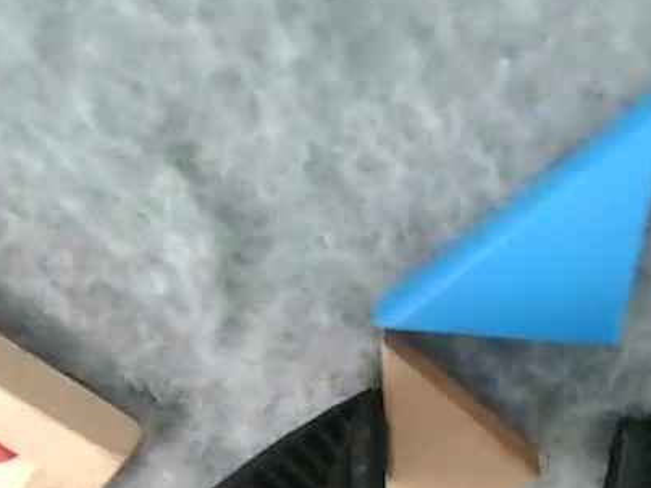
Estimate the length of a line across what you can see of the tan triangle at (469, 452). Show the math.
True size ≈ 2.5 cm
Opposite edges: (386, 455), (536, 450)
Size in the image = sqrt((536 - 386)^2 + (455 - 450)^2) = 150 px
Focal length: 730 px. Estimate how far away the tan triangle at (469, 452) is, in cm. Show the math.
Depth = focal length * true size / size in the image = 730 * 2.5 / 150 = 12.2 cm
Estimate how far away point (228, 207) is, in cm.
10.5
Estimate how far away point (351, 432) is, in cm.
11.0
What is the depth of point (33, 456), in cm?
11.5
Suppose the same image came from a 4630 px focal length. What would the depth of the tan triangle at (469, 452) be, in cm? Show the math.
Depth = focal length * true size / size in the image = 4630 * 2.5 / 150 = 77.2 cm
